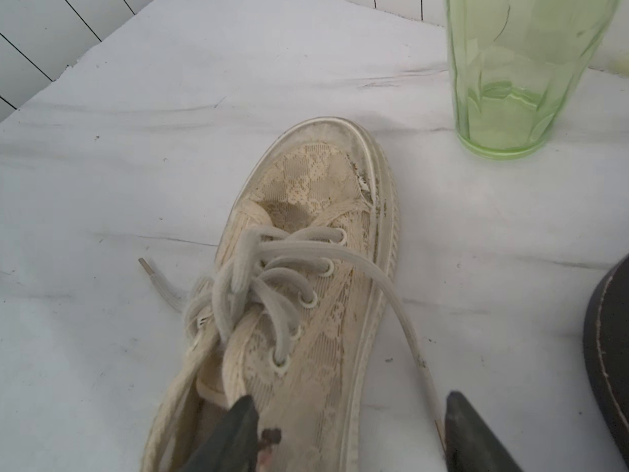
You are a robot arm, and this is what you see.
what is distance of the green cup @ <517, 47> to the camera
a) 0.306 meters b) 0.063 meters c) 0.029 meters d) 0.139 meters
d
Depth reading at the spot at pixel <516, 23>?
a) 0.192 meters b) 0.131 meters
b
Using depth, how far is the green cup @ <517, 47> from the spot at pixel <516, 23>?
0.011 meters.
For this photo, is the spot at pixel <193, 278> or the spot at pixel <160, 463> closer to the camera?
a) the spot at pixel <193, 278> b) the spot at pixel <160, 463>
b
